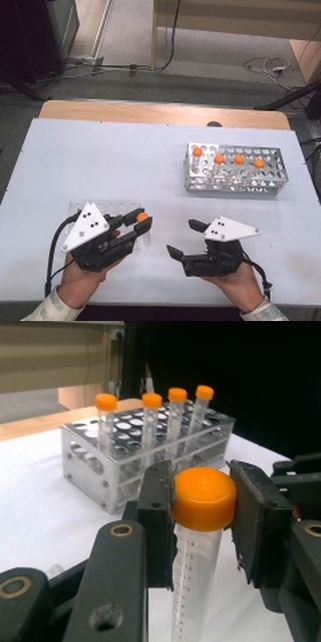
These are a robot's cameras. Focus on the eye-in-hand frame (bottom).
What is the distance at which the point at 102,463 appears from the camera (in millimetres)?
331

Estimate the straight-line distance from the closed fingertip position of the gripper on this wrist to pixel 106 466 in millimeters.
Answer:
217

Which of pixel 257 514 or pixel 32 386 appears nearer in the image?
pixel 257 514

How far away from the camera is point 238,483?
95 mm

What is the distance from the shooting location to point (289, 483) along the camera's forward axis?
0.676 feet

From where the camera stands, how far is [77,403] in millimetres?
2164

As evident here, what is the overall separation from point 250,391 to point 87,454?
3.136 ft

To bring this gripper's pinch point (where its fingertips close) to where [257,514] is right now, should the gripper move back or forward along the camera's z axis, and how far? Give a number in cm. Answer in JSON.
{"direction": "back", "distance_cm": 3.5}

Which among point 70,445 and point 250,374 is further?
point 250,374

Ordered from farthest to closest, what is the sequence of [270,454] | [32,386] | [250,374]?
1. [32,386]
2. [250,374]
3. [270,454]

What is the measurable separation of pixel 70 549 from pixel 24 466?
0.167m

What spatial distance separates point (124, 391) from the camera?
1615mm

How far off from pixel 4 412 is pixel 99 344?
3.047 feet

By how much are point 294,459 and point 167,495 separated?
0.176 meters

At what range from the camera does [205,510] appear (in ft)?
0.290

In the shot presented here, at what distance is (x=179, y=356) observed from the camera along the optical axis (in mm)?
1389

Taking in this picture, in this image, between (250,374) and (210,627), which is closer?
(210,627)

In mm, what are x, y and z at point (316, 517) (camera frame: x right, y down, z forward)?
(118, 27, 215)

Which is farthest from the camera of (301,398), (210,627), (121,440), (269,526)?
(301,398)

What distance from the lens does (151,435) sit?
33.7cm

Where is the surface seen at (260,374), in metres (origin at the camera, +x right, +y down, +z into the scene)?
(0.379, -0.404, 1.086)

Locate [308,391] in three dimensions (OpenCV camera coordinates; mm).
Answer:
(502, -307, 963)

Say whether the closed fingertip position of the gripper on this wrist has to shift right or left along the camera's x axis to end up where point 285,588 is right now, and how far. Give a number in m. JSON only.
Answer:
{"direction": "right", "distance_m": 0.019}

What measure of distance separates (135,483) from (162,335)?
1.316 m

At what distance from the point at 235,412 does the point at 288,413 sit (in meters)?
0.235

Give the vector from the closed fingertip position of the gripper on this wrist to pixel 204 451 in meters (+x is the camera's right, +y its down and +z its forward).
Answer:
(0.052, -0.048, 0.328)

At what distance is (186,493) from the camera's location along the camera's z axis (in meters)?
0.091
